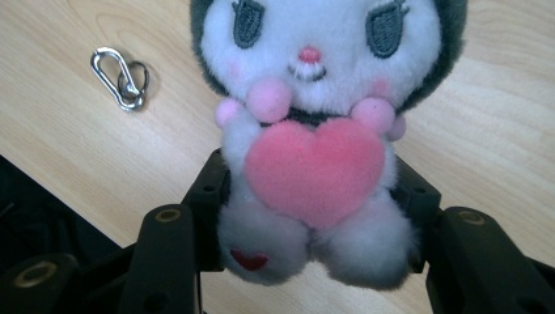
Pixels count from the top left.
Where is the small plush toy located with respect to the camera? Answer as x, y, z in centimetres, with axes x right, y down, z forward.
(1.1, -2.2, 6.8)
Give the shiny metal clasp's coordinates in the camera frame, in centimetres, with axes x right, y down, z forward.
(-11.2, -4.8, 21.3)
